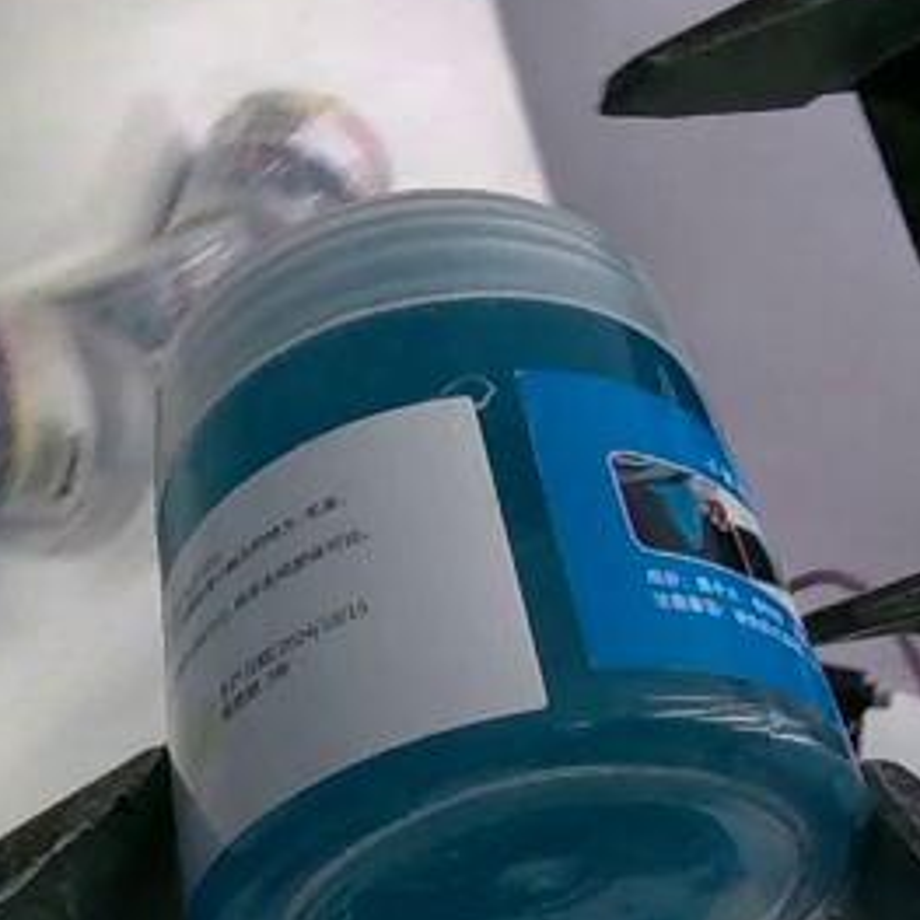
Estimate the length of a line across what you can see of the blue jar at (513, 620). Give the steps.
Physical size ≈ 5.6 cm
Endpoints: (171, 648), (788, 599)
Size in the image = √((788 − 171)² + (648 − 599)²) = 619 px
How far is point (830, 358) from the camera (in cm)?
74.8
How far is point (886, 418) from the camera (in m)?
0.758
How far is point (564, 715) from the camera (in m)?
0.105
